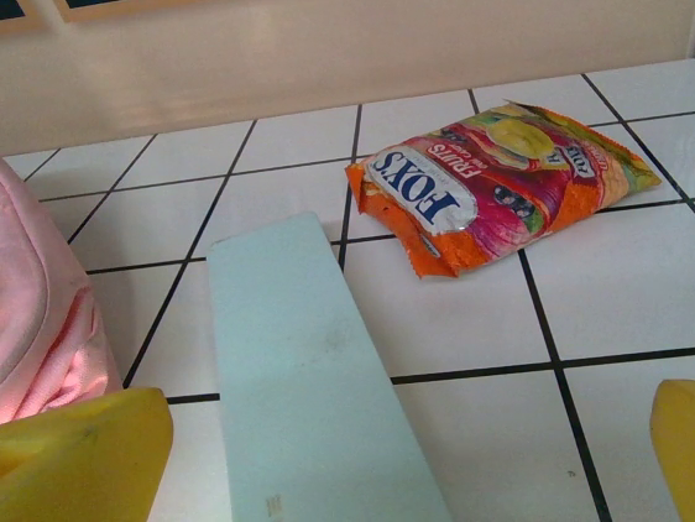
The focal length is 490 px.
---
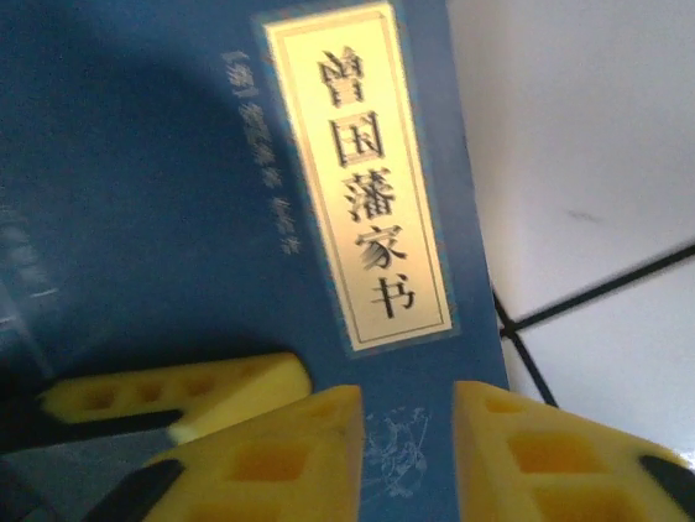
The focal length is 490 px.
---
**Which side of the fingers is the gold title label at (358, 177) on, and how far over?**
Left 1.1 cm.

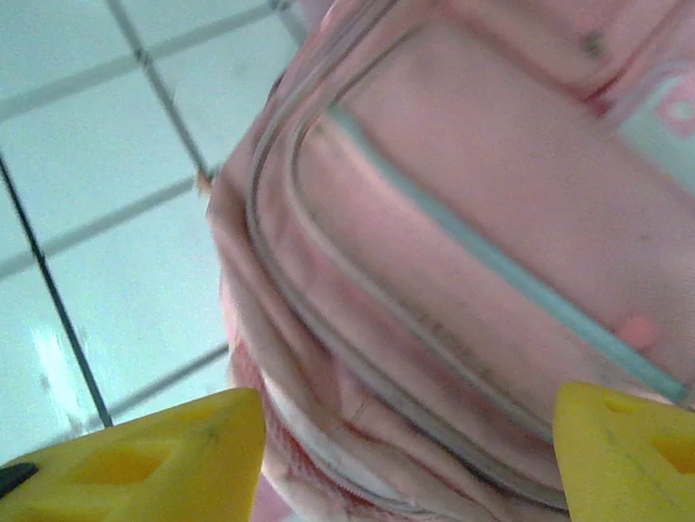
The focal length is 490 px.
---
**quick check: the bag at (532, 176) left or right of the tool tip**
Right.

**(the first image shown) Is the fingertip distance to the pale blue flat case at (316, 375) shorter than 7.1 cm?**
No.

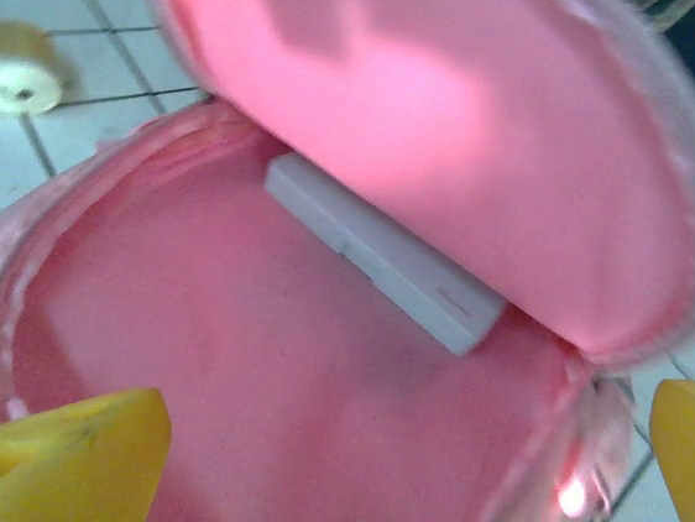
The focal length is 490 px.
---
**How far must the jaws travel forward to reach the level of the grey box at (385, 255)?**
20.8 cm.

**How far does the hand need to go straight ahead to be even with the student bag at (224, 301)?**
15.5 cm.

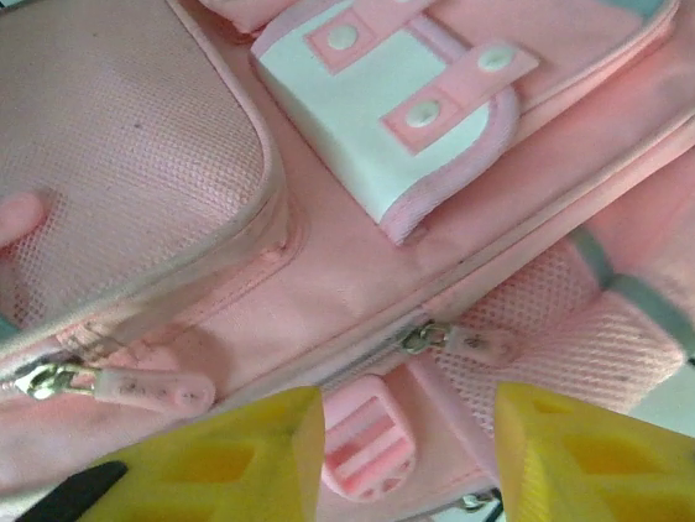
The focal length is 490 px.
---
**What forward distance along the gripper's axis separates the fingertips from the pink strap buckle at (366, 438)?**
4.4 cm.

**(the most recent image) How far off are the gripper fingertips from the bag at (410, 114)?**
11.7 cm.

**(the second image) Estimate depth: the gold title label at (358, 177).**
11.9 cm.

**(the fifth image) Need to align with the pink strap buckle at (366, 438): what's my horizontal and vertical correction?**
Left 1.2 cm, down 5.9 cm.

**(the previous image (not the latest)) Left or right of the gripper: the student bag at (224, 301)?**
Left.

